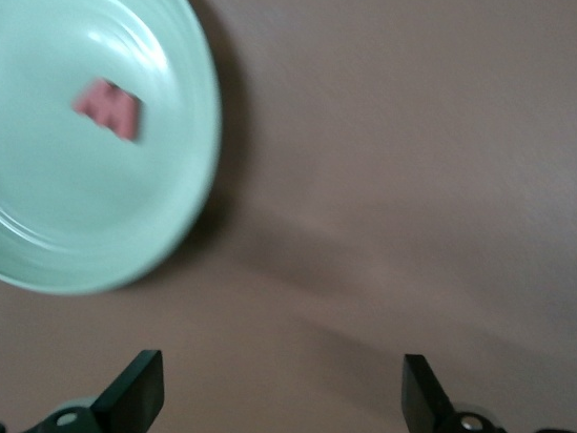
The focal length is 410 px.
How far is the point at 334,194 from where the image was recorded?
0.22 metres

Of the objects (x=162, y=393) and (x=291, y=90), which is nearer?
(x=162, y=393)

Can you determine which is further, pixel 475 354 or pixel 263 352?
pixel 263 352

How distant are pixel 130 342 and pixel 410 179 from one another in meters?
0.20

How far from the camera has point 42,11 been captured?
0.753 ft

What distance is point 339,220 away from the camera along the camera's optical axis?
0.22 metres

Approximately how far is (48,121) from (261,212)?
13.4 cm

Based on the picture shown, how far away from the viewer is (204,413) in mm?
264

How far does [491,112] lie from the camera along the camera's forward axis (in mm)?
200

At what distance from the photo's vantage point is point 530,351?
0.714 ft

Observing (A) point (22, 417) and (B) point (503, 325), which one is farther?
(A) point (22, 417)

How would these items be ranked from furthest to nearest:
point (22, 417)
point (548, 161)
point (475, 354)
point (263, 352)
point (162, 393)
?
1. point (22, 417)
2. point (263, 352)
3. point (475, 354)
4. point (548, 161)
5. point (162, 393)

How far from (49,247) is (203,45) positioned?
154mm

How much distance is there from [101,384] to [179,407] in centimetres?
5.5

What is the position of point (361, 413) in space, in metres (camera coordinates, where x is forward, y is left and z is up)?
(0.243, -0.044, -0.120)

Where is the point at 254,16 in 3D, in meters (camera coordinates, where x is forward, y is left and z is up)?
(0.213, 0.017, 0.104)

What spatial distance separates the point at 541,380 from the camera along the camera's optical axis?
0.22 m

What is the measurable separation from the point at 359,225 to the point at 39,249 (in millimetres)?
192

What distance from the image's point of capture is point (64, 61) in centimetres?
23.3

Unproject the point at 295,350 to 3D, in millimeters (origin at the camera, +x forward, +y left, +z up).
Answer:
(244, -5, -80)

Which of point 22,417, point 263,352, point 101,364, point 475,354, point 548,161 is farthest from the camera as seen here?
point 22,417

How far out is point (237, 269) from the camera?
9.48 inches

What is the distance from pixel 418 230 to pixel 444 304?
0.146 ft
